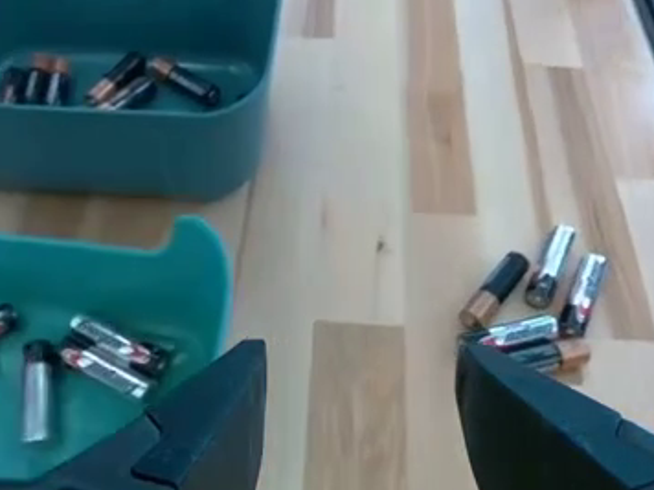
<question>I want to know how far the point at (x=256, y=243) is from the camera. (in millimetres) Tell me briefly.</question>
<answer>329 mm or so.</answer>
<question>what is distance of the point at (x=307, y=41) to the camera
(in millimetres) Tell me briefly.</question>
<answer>Roughly 430 mm from the viewpoint.</answer>
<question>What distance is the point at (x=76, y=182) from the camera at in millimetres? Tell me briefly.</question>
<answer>I'd estimate 329 mm.</answer>
